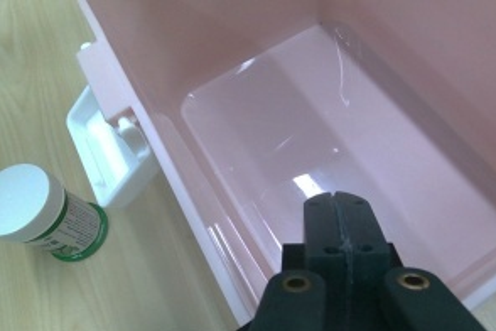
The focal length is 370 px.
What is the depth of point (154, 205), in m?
0.238
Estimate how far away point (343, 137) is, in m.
0.239
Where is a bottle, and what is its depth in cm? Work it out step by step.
Location: (27, 211)
Opposite edges: (31, 244), (54, 178)
Apparent size = √((54 - 31)² + (244 - 178)²) = 70 px
Physical size ≈ 3.6 cm
Distance from the camera = focal length × physical size / apparent size = 370 × 3.6 / 70 = 19.0 cm
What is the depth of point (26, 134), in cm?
27.4
